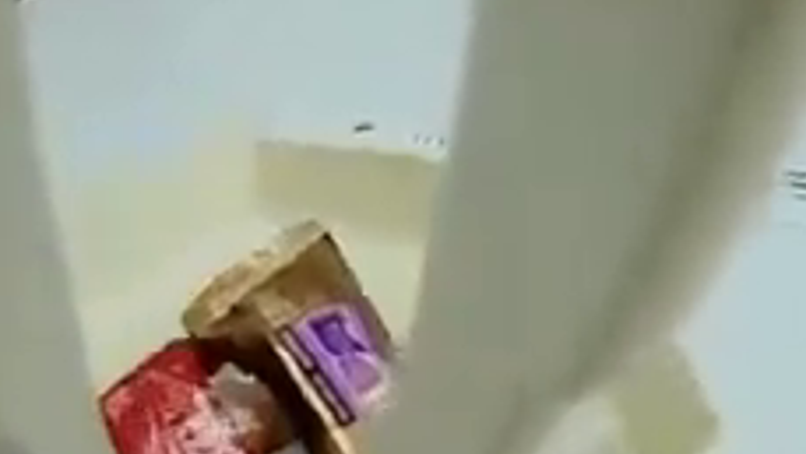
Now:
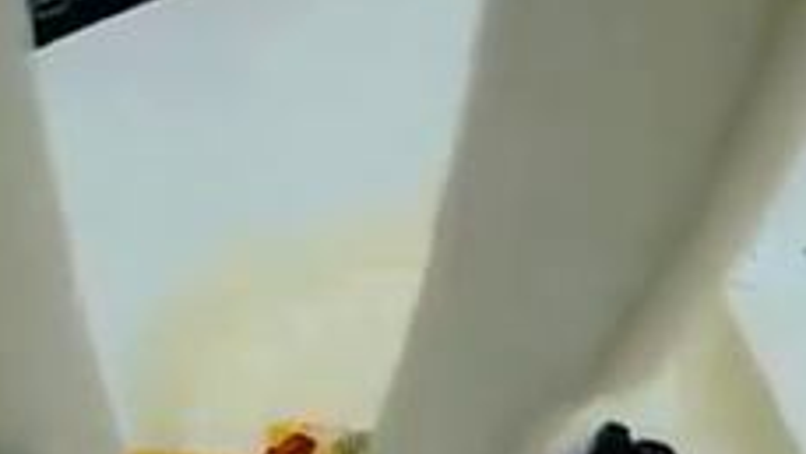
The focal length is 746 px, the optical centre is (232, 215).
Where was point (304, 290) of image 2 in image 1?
[137, 264]
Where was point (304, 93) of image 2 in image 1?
[157, 74]
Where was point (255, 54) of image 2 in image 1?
[111, 43]
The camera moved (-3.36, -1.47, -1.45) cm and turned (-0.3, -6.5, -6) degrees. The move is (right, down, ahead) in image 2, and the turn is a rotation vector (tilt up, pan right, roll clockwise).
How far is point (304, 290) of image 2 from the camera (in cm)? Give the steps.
Same point in image 1: (137, 264)
Lens distortion: small
Without the rotation = (137, 264) rotated by (0.3, 6.5, 6) degrees = (218, 254)
Parallax in x = 218 - 304 = -86 px
Pixels from centre = 218 - 232 = -14 px
Depth = (focal length * move right - pixels from centre * move ahead) / parallax = (746 * (-3.36) - (-14) * (-1.45)) / (-86) = (-2506.56 - 20.3) / (-86) = -2526.86 / (-86) = 29.4 cm
